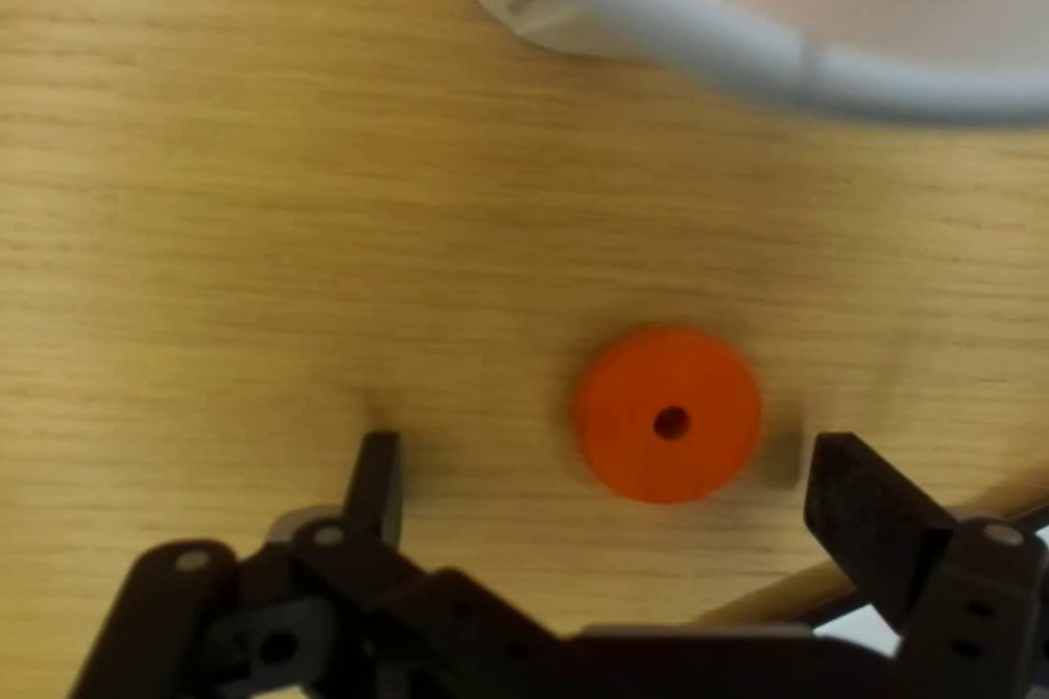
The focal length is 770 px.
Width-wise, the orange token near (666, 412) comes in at four centimetres.
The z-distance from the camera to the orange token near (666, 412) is fifteen centimetres.
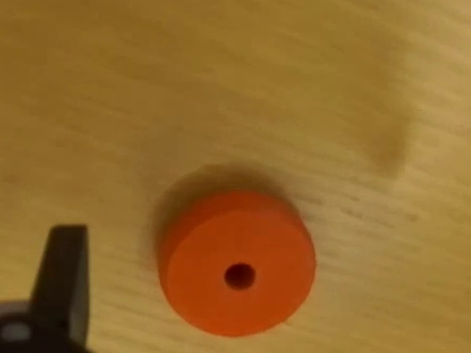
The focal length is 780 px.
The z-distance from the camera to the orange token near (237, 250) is eighteen centimetres.
